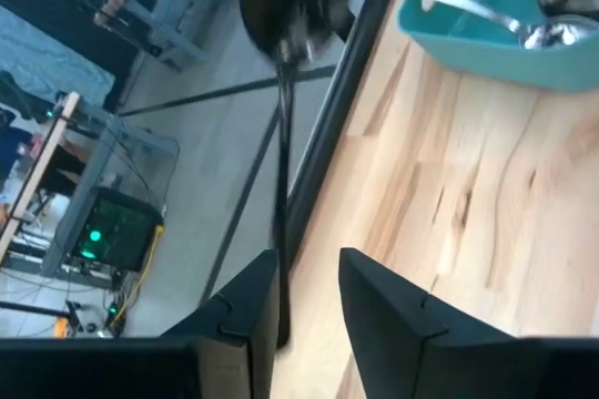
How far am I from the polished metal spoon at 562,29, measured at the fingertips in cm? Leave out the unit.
24.4
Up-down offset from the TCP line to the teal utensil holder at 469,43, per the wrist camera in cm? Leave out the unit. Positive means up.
7.4
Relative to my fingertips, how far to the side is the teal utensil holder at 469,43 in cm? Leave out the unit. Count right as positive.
11.3
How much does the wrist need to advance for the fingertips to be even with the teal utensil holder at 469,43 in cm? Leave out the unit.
15.9
